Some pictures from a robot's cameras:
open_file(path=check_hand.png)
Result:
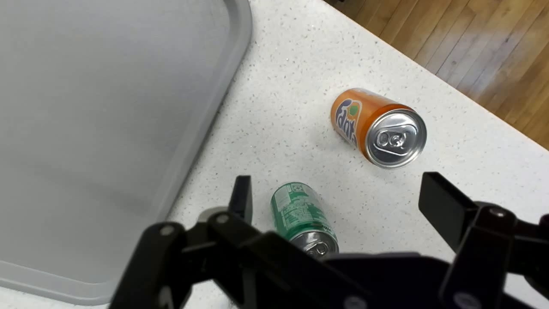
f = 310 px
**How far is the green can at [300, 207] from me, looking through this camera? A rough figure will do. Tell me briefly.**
Its depth is about 316 millimeters.

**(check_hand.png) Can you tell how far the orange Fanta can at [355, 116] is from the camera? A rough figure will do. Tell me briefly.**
About 284 millimeters from the camera.

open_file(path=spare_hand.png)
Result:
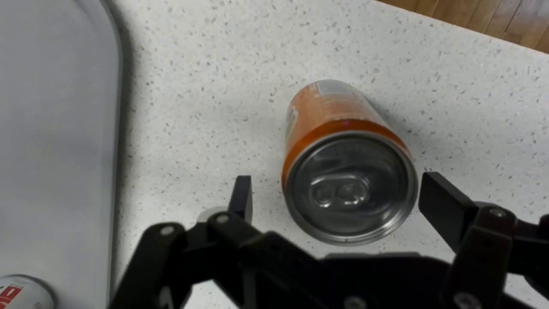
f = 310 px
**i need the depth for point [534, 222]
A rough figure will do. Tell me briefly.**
It's 249 millimeters away.

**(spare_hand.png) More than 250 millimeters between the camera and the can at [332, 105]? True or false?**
False.

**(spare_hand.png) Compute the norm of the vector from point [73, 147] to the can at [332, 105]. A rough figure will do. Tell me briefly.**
Roughly 203 millimeters.

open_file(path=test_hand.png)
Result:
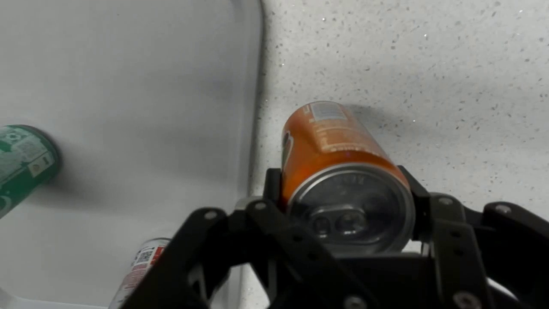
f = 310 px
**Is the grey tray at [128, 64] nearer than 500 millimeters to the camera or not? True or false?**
True.

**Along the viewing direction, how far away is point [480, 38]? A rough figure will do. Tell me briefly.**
Estimated at 230 millimeters.

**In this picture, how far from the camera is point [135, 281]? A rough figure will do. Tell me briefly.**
Close to 279 millimeters.

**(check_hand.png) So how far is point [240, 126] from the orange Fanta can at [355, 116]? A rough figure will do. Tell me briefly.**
It's about 130 millimeters.

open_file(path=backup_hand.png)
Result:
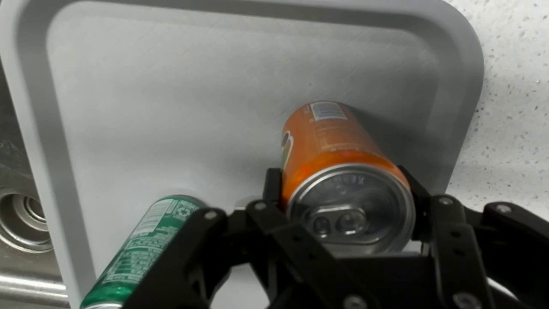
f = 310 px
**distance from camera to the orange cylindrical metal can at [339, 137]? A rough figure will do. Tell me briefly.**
Roughly 147 millimeters.

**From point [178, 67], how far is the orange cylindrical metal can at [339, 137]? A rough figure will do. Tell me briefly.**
Somewhere around 128 millimeters.

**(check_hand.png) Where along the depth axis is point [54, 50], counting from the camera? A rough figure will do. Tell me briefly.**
Maybe 296 millimeters.

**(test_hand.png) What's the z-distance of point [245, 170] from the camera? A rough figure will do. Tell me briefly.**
271 millimeters from the camera.

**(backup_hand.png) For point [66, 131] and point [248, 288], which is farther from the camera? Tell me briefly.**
Looks like point [248, 288].

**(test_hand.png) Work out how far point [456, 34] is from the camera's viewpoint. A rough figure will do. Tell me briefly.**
It's 230 millimeters away.

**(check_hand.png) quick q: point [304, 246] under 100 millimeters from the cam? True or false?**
False.

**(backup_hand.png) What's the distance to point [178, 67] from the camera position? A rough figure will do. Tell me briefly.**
Somewhere near 214 millimeters.

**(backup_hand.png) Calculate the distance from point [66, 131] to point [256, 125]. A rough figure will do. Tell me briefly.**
roughly 145 millimeters

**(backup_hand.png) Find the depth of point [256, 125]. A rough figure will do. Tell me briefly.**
I'd estimate 228 millimeters.

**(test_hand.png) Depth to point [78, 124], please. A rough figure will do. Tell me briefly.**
Maybe 270 millimeters.

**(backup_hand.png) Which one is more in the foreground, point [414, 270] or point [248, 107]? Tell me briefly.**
That's point [414, 270].

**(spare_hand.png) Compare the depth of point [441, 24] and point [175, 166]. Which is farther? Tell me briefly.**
Point [175, 166] is more distant.

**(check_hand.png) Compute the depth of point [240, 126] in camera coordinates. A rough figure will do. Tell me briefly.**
Maybe 349 millimeters.

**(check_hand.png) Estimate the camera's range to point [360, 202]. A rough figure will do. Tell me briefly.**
About 402 millimeters.

